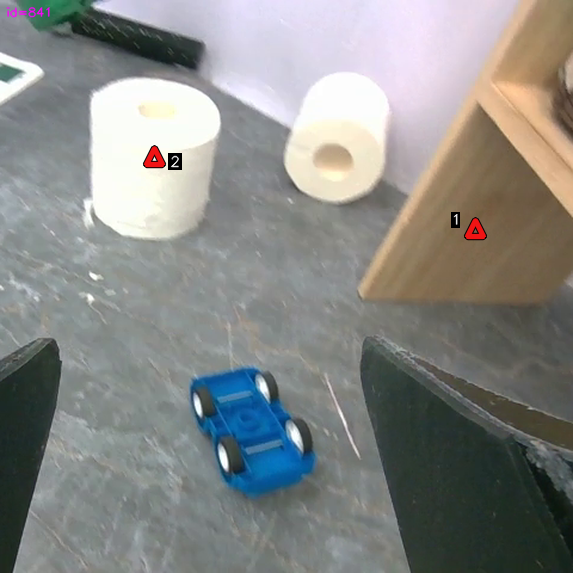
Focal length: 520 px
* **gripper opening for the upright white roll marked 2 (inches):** 4.2
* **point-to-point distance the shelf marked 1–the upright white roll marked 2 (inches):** 10.6
